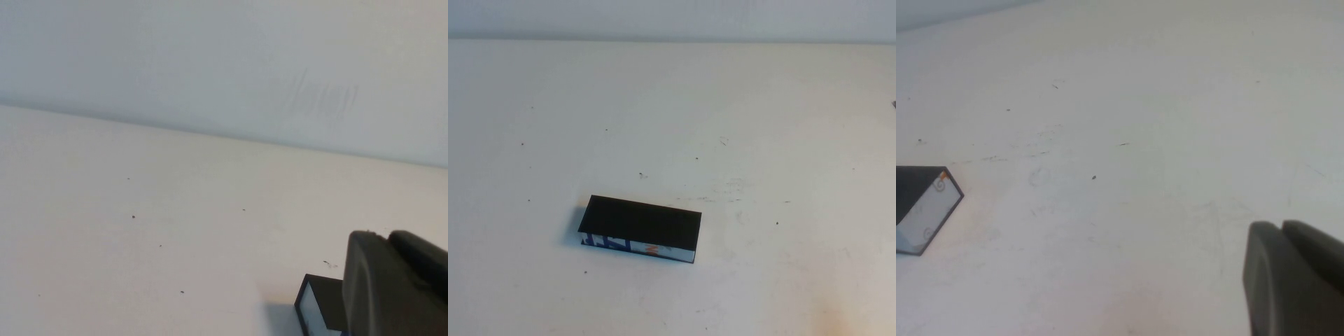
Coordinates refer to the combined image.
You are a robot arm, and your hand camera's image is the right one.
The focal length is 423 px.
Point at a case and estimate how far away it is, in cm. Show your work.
Position in the image: (924, 211)
Edge pixels: (929, 167), (929, 242)
Size in the image = 242 - 167 = 75 px
Real size ≈ 6.4 cm
Depth = focal length · real size / size in the image = 423 · 6.4 / 75 = 36.1 cm
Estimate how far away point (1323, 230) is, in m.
0.281
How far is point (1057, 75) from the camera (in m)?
0.521
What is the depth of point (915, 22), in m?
0.766
